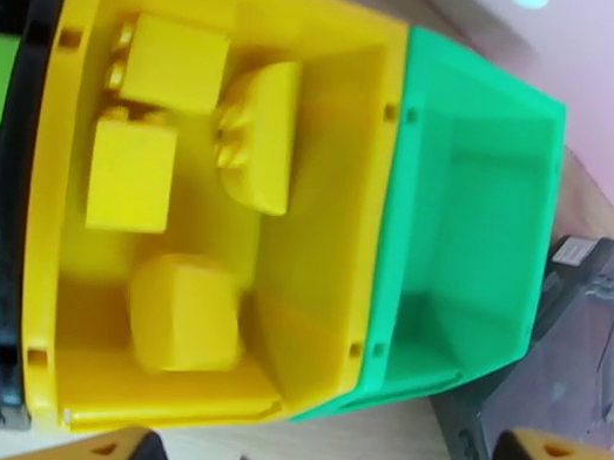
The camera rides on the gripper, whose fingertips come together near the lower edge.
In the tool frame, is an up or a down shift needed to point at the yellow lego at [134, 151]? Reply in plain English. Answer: In the end effector's frame, the vertical direction toward the yellow lego at [134, 151] is up.
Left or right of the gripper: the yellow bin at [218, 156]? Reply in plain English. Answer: To grasp the yellow bin at [218, 156], the jaws have to slide left.
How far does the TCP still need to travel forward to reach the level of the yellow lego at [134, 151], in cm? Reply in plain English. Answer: For the fingertips to be even with the yellow lego at [134, 151], the arm must advance 10.1 cm.
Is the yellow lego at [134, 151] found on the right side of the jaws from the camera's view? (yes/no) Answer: no
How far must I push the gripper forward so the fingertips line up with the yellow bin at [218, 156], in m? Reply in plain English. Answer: The gripper's remaining advance to be level with the yellow bin at [218, 156] is 0.133 m.
